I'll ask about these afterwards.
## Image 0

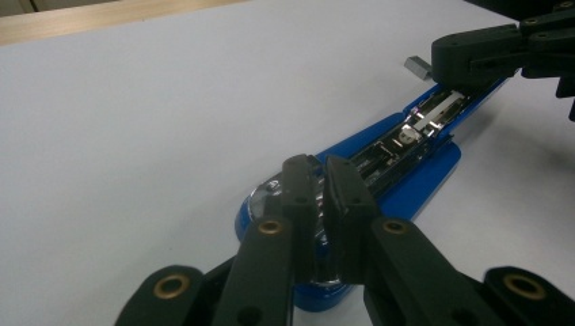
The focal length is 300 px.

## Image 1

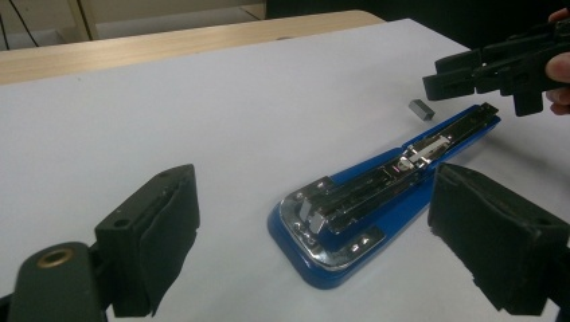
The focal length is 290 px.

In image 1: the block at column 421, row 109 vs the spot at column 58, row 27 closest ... The block at column 421, row 109.
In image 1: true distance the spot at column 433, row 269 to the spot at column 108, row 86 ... 11 inches.
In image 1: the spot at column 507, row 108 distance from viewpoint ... 14 inches.
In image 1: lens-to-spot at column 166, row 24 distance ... 54 inches.
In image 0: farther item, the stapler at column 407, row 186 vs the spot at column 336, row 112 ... The spot at column 336, row 112.
